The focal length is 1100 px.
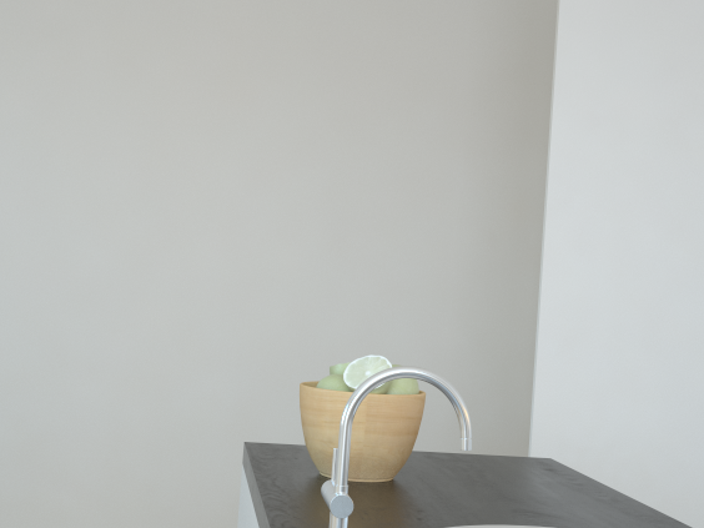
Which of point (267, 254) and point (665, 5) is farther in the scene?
point (267, 254)

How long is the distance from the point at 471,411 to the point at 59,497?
1.63 metres

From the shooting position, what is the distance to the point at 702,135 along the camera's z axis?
3159 mm

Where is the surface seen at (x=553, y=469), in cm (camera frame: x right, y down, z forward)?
(37, 37, 202)

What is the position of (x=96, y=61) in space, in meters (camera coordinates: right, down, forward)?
(-0.99, -0.78, 4.26)

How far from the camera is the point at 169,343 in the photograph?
4.28 meters

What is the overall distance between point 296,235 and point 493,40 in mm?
1134

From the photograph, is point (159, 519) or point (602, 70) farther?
point (159, 519)

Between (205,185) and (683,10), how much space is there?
196 centimetres

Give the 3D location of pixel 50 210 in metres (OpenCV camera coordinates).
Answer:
(-1.15, -0.21, 4.22)

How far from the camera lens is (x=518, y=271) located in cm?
448

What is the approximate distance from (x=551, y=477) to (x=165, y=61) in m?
2.85

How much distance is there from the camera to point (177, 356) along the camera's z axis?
169 inches

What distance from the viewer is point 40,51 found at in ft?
13.9

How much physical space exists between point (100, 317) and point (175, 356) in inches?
12.6

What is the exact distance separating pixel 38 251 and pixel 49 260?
5 centimetres

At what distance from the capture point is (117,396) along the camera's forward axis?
4245mm

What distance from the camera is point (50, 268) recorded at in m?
4.22

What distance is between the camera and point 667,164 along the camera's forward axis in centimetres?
314

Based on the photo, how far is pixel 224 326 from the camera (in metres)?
4.30

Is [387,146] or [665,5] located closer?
[665,5]
